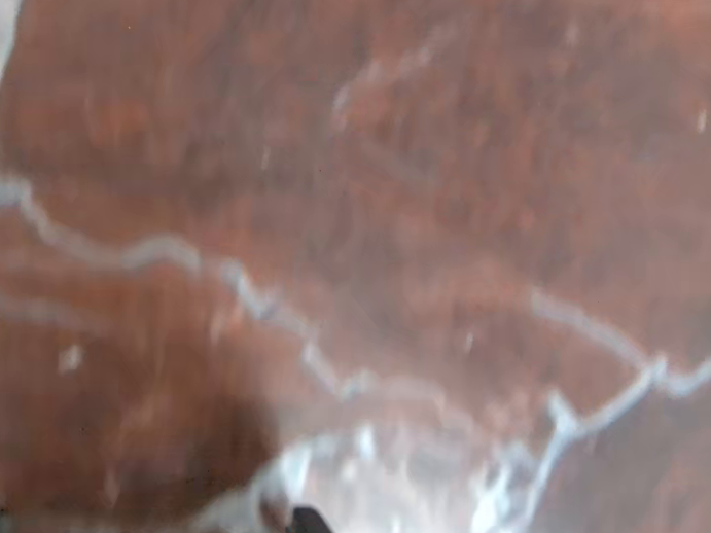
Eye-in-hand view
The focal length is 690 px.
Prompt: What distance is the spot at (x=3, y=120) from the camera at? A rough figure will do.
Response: 8 cm

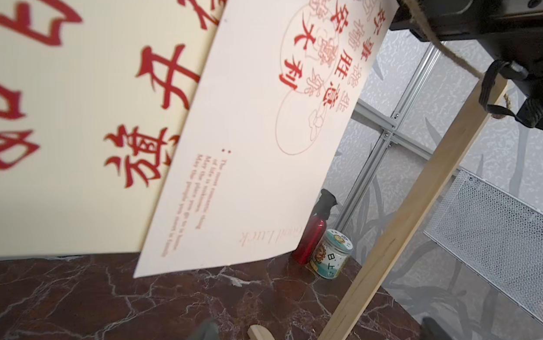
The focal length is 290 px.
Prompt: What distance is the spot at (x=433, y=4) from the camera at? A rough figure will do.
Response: 16 cm

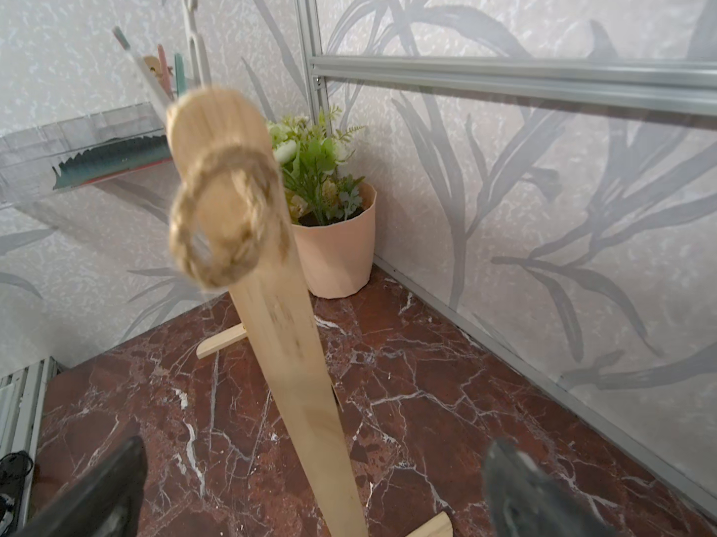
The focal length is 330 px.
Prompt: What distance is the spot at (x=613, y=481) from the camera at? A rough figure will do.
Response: 44 cm

